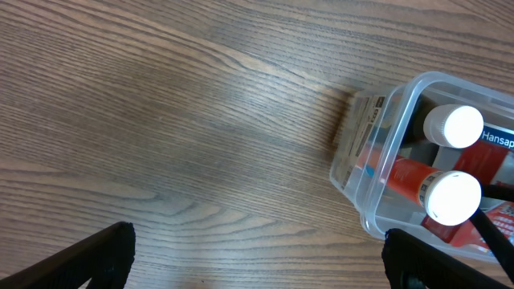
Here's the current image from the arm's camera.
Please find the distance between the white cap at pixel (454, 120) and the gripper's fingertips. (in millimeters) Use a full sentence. The distance separating the white cap at pixel (454, 120) from the fingertips is 161 mm.
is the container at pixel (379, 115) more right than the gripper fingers yes
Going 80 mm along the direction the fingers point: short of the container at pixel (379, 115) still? yes
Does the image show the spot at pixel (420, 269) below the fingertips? Yes.
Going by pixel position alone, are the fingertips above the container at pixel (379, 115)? No.
